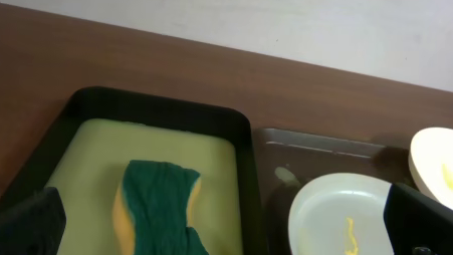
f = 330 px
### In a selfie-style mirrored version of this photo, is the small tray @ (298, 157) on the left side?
yes

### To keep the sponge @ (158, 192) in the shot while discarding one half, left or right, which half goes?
right

